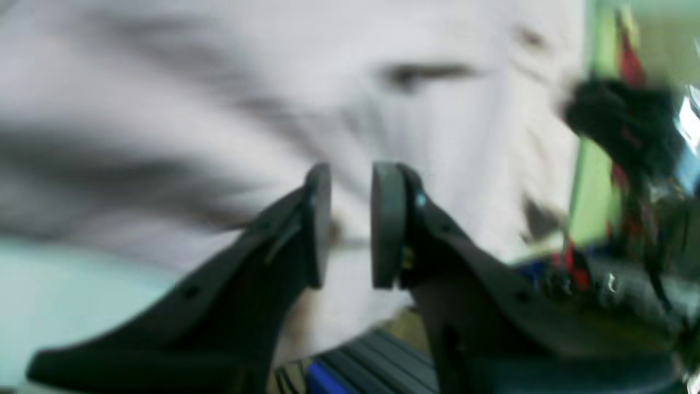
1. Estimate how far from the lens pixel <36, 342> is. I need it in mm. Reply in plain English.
From where the picture was taken, pixel <36, 342> is about 95 millimeters away.
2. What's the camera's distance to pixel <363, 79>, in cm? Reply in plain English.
From the viewpoint of this photo, pixel <363, 79> is 17.9 centimeters away.
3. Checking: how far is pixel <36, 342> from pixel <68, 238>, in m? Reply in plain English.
The distance of pixel <36, 342> from pixel <68, 238> is about 0.035 meters.
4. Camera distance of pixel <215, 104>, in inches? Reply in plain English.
Pixel <215, 104> sits 5.0 inches from the camera.
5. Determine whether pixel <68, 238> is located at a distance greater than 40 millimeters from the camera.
yep
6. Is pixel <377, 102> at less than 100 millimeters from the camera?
nope
